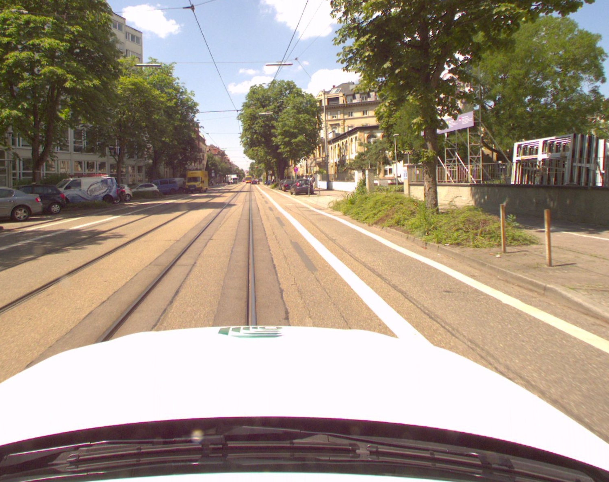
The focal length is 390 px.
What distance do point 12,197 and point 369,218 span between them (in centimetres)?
1410

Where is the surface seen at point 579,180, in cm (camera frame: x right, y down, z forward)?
(846, -198, 1365)

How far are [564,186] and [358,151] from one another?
36632 mm

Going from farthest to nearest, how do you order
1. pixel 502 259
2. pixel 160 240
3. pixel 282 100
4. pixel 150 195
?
pixel 282 100
pixel 150 195
pixel 160 240
pixel 502 259

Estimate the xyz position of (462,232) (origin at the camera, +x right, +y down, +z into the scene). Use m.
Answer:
(3.54, -0.27, 9.79)

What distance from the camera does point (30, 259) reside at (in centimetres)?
736

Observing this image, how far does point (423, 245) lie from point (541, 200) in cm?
585

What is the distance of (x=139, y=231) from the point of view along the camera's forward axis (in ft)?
37.4

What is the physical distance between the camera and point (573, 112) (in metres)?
34.6

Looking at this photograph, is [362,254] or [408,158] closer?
[362,254]

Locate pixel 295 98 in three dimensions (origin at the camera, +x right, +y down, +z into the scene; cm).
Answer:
(-154, -2169, 5914)

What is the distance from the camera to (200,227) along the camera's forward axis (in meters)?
12.4

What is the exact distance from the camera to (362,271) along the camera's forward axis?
686 centimetres

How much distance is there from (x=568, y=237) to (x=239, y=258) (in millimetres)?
7221

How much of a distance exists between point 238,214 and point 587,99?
2829 cm

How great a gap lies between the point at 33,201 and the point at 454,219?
15.7m

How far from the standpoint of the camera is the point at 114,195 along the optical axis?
25.1 meters

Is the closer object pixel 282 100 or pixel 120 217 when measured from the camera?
pixel 120 217

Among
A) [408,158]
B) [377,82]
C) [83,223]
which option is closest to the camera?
[377,82]

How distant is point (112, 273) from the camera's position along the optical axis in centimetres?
623

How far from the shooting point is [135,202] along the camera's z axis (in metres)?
28.3

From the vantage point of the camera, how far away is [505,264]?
7.31 metres

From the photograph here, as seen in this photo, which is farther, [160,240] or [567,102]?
[567,102]
